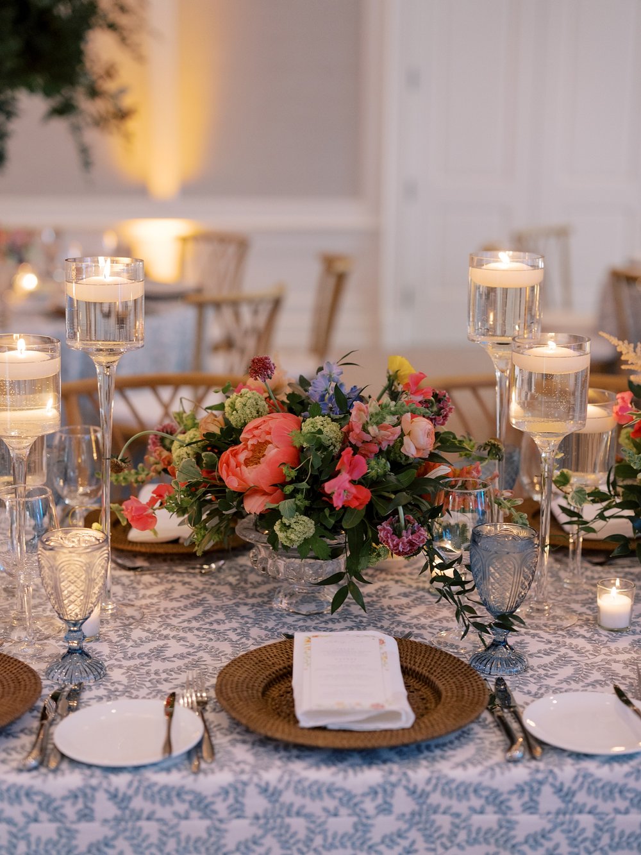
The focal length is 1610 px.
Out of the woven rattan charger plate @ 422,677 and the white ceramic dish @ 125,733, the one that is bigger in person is the woven rattan charger plate.
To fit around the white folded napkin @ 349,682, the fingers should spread 0.13 meters.
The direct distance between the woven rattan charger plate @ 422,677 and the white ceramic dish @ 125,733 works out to 0.38 meters.
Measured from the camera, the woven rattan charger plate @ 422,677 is 2.00 meters away.
